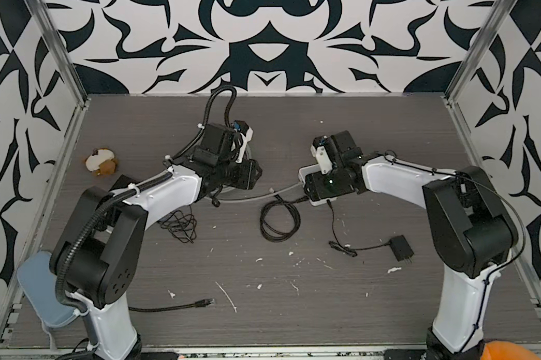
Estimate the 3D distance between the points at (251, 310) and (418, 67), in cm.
86.7
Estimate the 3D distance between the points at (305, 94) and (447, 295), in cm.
79.2
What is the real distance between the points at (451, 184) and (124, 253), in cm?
46.7
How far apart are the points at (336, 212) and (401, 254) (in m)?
0.174
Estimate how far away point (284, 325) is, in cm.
81.6
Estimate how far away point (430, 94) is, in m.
1.281
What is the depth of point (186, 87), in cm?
127.0
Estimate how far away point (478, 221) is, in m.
0.545
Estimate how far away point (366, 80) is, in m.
1.252
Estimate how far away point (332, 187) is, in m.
0.893
